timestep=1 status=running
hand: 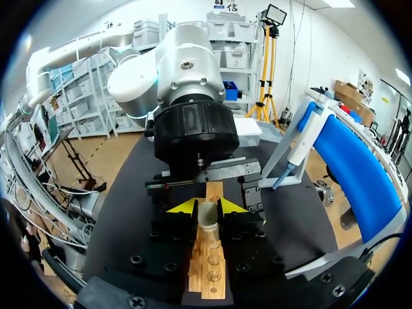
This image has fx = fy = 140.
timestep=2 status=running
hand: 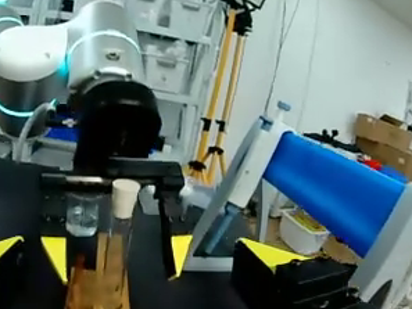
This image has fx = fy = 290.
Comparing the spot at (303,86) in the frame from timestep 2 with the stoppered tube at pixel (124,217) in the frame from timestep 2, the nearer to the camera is the stoppered tube at pixel (124,217) in the frame from timestep 2.
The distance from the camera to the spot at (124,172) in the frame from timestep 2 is 253 millimetres.
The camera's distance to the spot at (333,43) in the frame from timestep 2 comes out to 2821 millimetres.
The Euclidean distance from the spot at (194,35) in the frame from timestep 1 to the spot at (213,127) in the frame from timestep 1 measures 198 millimetres.
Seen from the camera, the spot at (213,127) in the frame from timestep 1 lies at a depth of 84 millimetres.
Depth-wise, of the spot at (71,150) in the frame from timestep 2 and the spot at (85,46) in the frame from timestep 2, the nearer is the spot at (85,46) in the frame from timestep 2.
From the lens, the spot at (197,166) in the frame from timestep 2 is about 1931 millimetres away.
